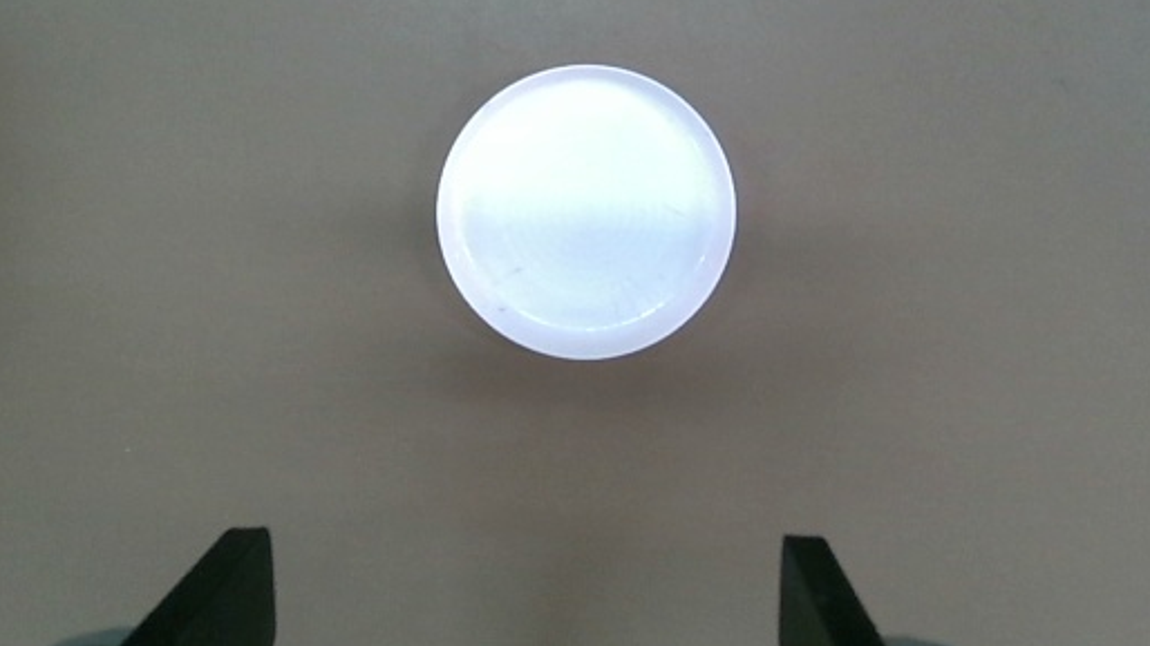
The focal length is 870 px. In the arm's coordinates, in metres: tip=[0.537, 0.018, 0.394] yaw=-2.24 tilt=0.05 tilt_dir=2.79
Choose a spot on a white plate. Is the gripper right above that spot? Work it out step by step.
White plate: pixel (587, 211)
Spot straight below the gripper: (558, 232)
Offset right in the picture ≈ 0.019 m
Offset up in the picture ≈ 0.013 m
Picture right, in the arm's axes = (cos(yaw), sin(yaw)) = (cos(-2.24), sin(-2.24)) = (-0.620, -0.784)
Picture up, in the arm's axes = (-sin(yaw), cos(yaw)) = (0.784, -0.620)
Move = offset right · picture right + offset up · picture up = 0.019 · (-0.620, -0.784) + 0.013 · (0.784, -0.620) = (-0.002, -0.023) m
Target = tip + move = (0.537, 0.018) + (-0.002, -0.023) = (0.535, -0.005) m
Length of the move = √((-0.002)² + (-0.023)²) = 0.023 m
Lined up (within 0.02 m)? 0.023 ≥ 0.02, so no
